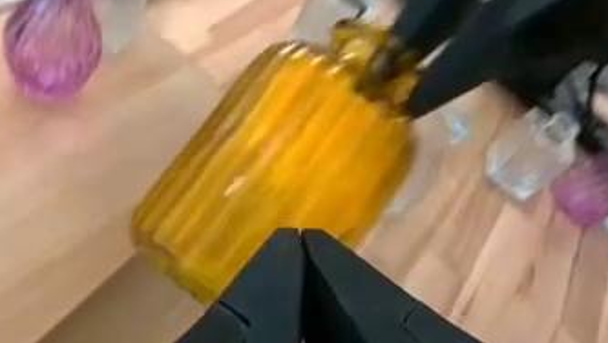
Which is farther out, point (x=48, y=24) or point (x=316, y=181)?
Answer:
point (x=48, y=24)
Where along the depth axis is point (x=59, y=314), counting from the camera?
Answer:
Maybe 30.7cm.
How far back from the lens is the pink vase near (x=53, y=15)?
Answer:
33.1cm from the camera.
